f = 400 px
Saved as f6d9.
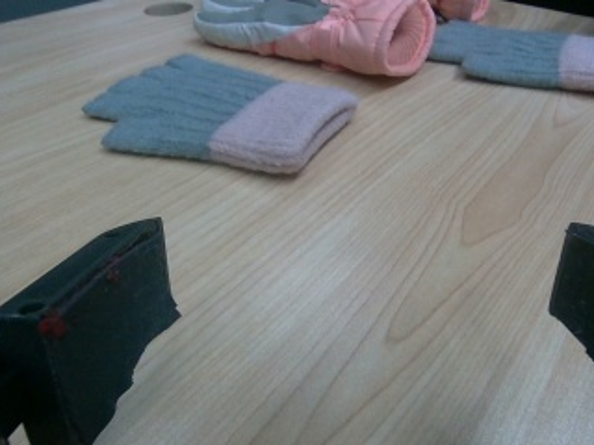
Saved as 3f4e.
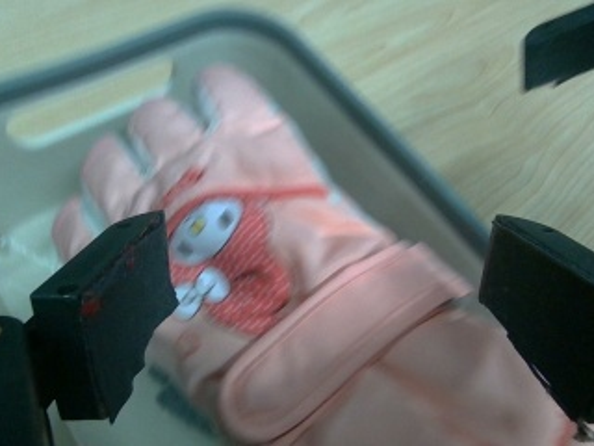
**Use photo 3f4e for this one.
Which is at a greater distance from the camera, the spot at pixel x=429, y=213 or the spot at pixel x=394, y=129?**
the spot at pixel x=394, y=129

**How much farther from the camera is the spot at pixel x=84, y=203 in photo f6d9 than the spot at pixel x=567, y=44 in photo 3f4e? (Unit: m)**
0.043 m

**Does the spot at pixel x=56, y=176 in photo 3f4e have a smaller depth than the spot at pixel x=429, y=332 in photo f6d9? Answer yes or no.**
no

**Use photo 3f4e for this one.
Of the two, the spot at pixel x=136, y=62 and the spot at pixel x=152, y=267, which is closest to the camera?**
the spot at pixel x=152, y=267

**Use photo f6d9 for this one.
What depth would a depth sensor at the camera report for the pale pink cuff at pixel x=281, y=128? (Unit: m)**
about 0.208 m

